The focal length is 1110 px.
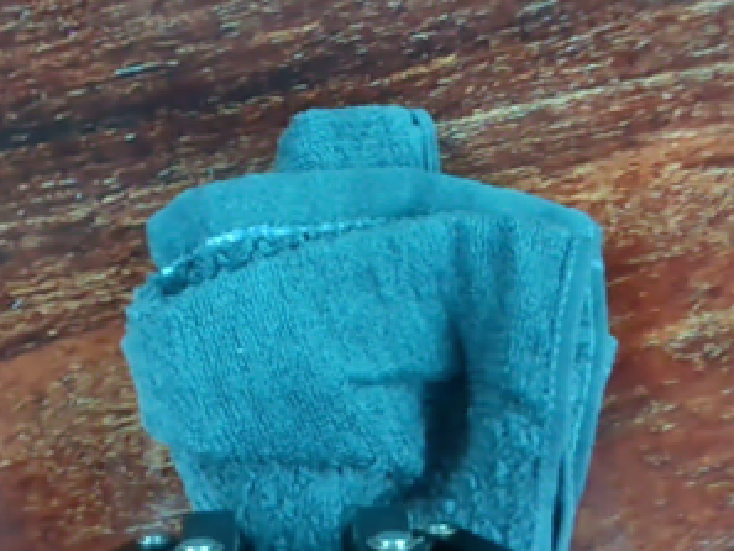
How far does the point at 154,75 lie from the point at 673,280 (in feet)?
0.503

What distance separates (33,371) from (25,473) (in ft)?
0.090

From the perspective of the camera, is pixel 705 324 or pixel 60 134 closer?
pixel 60 134

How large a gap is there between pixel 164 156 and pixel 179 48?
30 mm

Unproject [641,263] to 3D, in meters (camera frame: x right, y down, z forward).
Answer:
(0.076, -0.004, 0.314)

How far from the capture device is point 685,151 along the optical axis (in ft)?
1.028

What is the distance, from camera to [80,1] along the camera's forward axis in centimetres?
29.5

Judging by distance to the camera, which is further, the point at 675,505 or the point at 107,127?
the point at 675,505

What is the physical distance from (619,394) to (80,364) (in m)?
0.148

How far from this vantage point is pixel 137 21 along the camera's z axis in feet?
0.973

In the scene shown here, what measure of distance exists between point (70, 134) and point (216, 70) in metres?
0.043

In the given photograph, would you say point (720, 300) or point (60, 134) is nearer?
point (60, 134)

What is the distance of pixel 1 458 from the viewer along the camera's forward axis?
0.299m

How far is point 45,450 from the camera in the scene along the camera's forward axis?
30.0 cm

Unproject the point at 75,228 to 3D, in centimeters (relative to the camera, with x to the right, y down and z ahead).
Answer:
(-7.9, -1.3, 29.7)

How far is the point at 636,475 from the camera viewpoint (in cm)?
31.6

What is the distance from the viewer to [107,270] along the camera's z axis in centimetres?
29.9

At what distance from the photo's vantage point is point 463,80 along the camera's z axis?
0.306 metres

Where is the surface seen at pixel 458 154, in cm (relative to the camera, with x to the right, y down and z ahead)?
(2.5, -3.3, 30.7)

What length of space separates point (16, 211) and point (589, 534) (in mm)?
180

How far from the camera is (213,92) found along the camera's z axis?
0.982 ft
